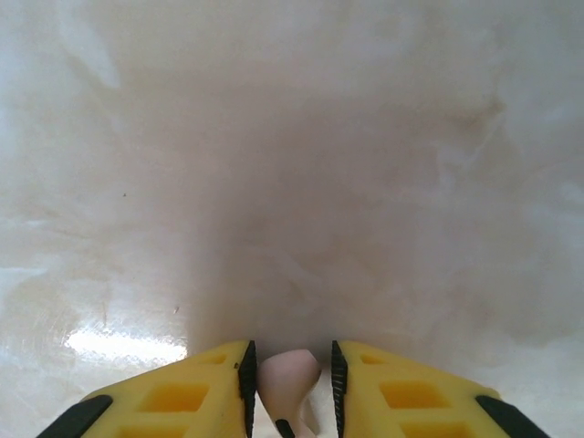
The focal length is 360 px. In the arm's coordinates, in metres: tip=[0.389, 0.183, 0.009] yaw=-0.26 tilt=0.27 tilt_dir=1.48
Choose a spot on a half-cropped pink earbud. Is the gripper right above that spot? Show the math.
Half-cropped pink earbud: pixel (287, 373)
Spot straight below the gripper: (294, 358)
Error right in the image ≈ -0.002 m
Error up in the image ≈ -0.001 m
Image right, in the arm's axes = (cos(yaw), sin(yaw)) = (cos(-0.26), sin(-0.26)) = (0.966, -0.257)
Image up, in the arm's axes = (-sin(yaw), cos(yaw)) = (0.257, 0.966)
Move = error right * image right + error up * image up = -0.002 * (0.966, -0.257) + (-0.001) * (0.257, 0.966) = (-0.002, 0.000) m
New position = tip + move = (0.389, 0.183) + (-0.002, 0.000) = (0.387, 0.183) m
Distance to move = sqrt((-0.002)^2 + 0.000^2) = 0.002 m
Lined up (within 0.02 m)? 0.002 < 0.02, so yes
